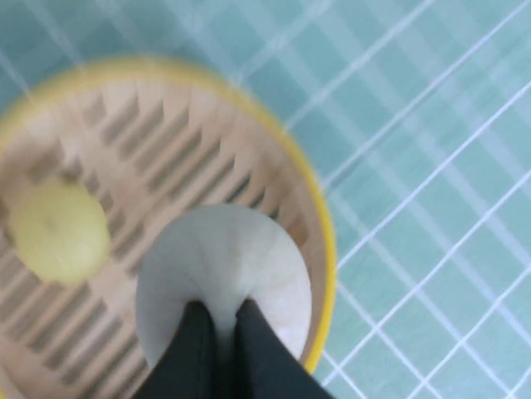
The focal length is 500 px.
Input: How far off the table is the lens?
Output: 14 in
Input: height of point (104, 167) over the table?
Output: 1 in
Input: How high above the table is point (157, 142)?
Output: 1 in
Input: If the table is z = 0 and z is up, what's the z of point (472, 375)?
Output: 0 in
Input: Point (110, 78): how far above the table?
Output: 2 in
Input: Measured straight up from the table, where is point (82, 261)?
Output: 2 in
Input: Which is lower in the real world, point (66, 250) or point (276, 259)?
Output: point (66, 250)
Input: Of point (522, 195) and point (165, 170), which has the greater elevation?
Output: point (165, 170)
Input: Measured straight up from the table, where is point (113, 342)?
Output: 1 in
